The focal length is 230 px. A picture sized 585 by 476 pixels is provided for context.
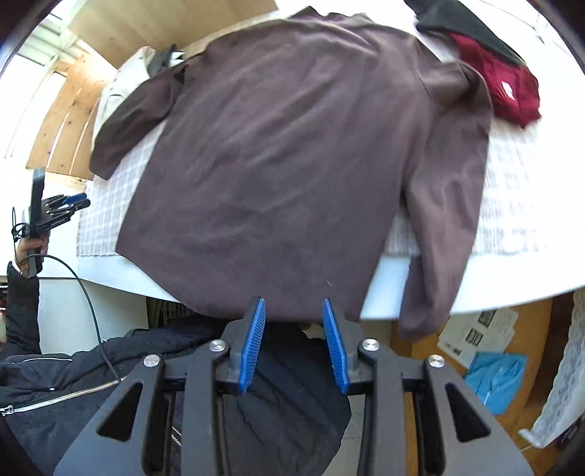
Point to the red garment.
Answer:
(508,92)

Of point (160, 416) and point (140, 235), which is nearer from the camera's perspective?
point (160, 416)

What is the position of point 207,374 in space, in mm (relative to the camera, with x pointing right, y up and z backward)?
(-28, -42, -61)

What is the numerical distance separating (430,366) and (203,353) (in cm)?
8.3

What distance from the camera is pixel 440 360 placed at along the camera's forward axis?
63 millimetres

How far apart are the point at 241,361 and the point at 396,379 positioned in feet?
0.174

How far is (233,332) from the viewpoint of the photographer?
0.286 feet

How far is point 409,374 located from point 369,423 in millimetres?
28

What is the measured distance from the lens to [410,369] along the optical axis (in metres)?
0.065

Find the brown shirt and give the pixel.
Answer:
(278, 161)

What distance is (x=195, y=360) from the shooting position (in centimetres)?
6.7

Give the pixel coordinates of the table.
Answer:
(512, 282)

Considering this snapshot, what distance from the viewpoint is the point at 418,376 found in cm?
6.1

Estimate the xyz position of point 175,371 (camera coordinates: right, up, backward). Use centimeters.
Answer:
(-4.3, -4.6, -6.4)

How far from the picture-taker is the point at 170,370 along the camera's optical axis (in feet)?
0.211

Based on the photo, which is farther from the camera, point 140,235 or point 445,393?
point 140,235

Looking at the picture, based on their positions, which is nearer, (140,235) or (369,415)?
(369,415)

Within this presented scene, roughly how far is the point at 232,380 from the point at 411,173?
7.80 inches

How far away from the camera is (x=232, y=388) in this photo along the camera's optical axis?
2.47 inches

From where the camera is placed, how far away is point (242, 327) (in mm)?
90
